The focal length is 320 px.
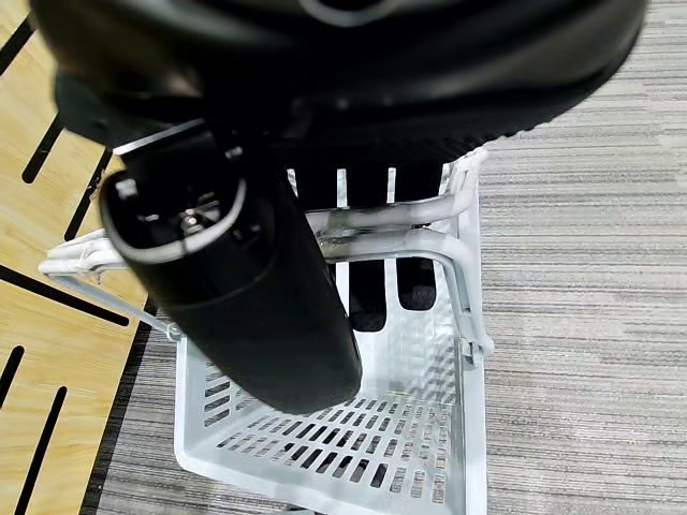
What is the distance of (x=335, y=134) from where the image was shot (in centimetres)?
5.5

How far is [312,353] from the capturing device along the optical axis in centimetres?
8.1

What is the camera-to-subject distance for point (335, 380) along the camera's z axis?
9.3 cm

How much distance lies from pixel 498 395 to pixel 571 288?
25.2cm

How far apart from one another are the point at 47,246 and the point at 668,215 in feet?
3.55

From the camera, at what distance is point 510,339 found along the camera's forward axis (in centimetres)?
59.4

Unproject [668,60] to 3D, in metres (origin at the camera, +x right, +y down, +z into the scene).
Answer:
(0.840, -0.533, 0.816)

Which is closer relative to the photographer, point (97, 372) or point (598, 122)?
point (97, 372)

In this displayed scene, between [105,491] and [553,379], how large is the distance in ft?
2.73

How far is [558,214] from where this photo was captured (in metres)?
0.69

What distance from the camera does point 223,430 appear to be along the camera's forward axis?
329mm

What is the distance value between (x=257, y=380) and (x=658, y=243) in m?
0.83

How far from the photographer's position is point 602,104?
79.3 centimetres

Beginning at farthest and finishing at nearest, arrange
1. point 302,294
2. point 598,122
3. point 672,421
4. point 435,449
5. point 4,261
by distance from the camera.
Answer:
1. point 598,122
2. point 672,421
3. point 4,261
4. point 435,449
5. point 302,294

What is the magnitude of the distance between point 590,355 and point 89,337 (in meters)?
0.83

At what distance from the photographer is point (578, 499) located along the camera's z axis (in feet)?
1.57

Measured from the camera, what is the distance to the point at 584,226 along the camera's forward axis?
664 mm

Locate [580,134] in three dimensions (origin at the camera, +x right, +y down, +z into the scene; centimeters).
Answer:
(55.9, -31.3, 76.5)

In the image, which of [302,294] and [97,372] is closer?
[302,294]

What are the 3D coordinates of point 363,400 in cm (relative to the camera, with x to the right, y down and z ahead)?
(2.5, 16.6, 40.2)

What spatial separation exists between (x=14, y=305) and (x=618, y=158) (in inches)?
44.00

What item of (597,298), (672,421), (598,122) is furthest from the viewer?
(598,122)
